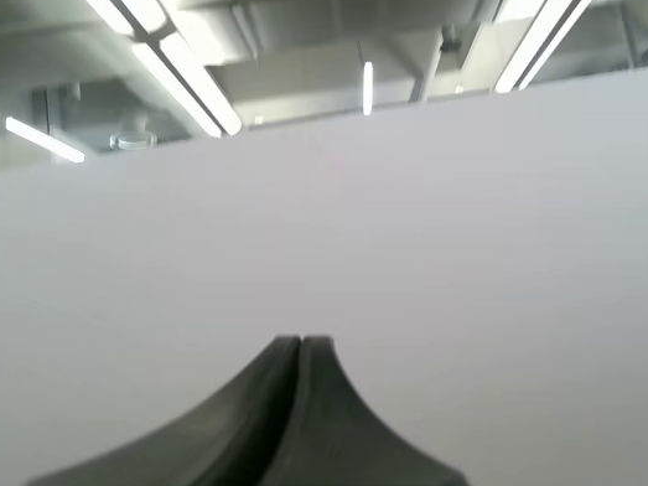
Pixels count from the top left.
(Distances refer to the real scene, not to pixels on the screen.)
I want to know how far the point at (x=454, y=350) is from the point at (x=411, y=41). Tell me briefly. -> It comes to 239.6 cm.
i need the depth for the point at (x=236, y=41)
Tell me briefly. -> Close to 214.5 cm.
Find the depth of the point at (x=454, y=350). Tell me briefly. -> Its depth is about 52.5 cm.
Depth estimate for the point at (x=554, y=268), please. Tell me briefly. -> Its depth is about 53.4 cm.
